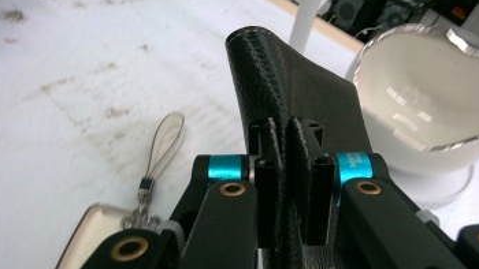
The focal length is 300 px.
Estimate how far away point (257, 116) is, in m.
0.122
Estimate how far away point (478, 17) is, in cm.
145.1
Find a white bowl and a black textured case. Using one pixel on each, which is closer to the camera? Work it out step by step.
White bowl: at (441, 97), depth ≈ 28.8 cm
Black textured case: at (285, 88), depth ≈ 13.0 cm
Depths: 13.0 < 28.8
Answer: black textured case
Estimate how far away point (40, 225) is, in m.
0.201
